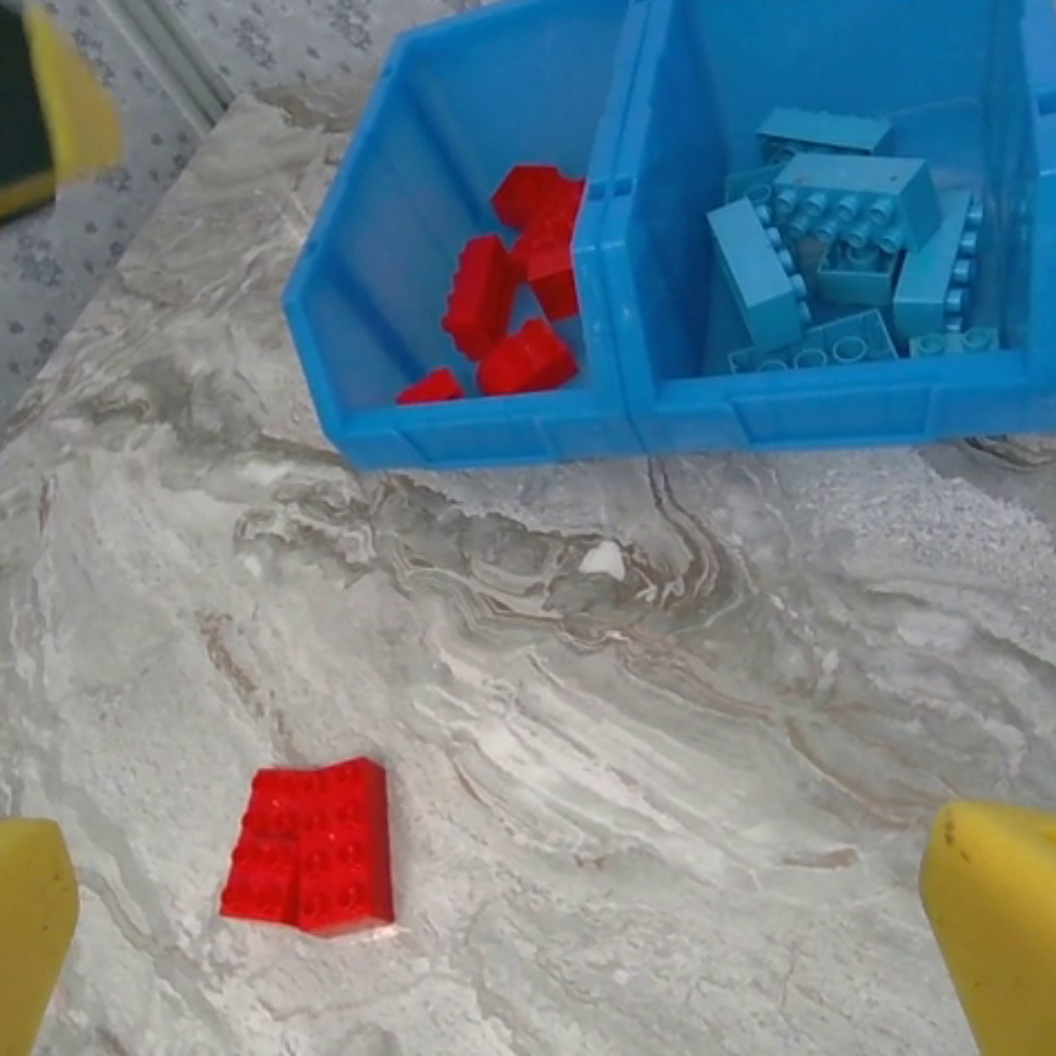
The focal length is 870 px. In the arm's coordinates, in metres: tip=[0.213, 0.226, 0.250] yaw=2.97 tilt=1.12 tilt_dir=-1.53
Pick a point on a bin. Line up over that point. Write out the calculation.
Bin: pixel (486, 433)
Going straight down, the gripper lands at: (817, 1044)
Gap right in the picture ≈ -0.082 m
Gap up in the picture ≈ 0.239 m
Picture right, in the arm's axes = (cos(yaw), sin(yaw)) = (cos(2.97), sin(2.97)) = (-0.985, 0.171)
Picture up, in the arm's axes = (-sin(yaw), cos(yaw)) = (-0.171, -0.985)
Move = gap right × picture right + gap up × picture up = -0.082 × (-0.985, 0.171) + 0.239 × (-0.171, -0.985) = (0.040, -0.249) m
Target = tip + move = (0.213, 0.226) + (0.040, -0.249) = (0.253, -0.023) m
Length of the move = √(0.040² + (-0.249)²) = 0.252 m
Lined up before moving (within 0.02 m)? 0.252 ≥ 0.02, so no
